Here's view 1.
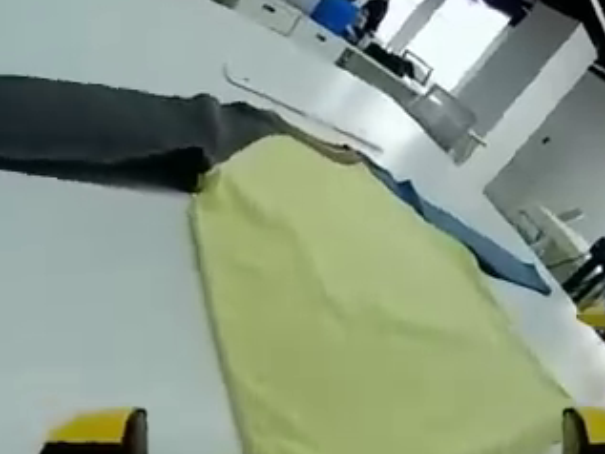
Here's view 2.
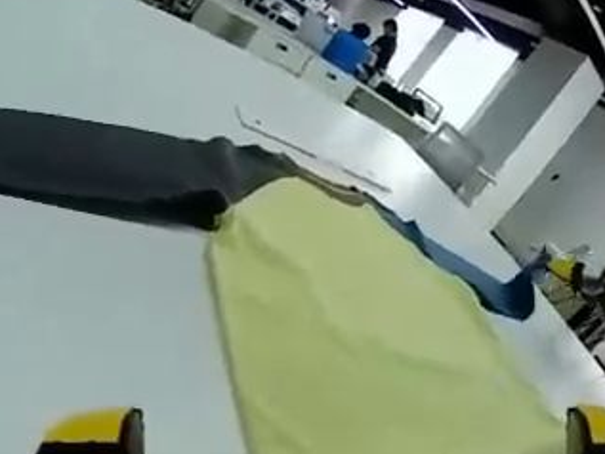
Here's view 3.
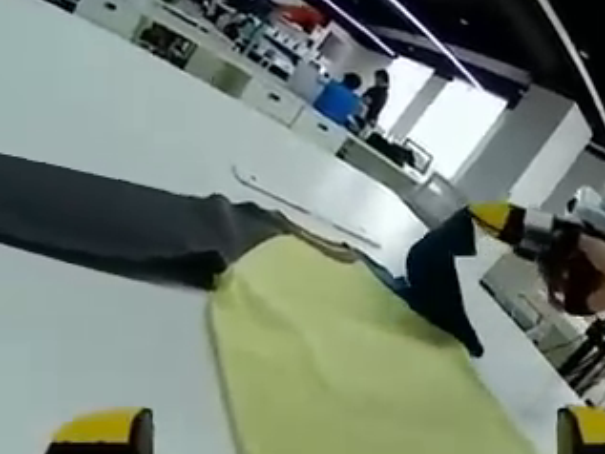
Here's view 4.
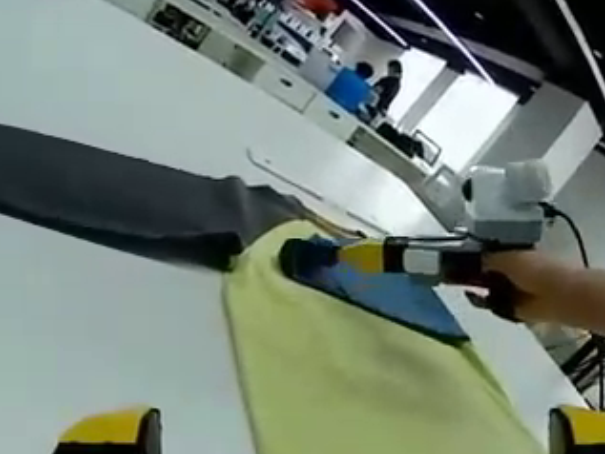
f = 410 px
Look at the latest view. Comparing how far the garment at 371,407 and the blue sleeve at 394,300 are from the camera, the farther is the blue sleeve.
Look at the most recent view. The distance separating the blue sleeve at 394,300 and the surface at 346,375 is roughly 0.171 m.
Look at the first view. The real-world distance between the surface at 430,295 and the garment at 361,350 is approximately 0.130 m.
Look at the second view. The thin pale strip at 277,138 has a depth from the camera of 0.548 m.
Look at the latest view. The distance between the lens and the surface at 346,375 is 0.270 m.
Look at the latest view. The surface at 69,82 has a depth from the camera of 0.365 m.
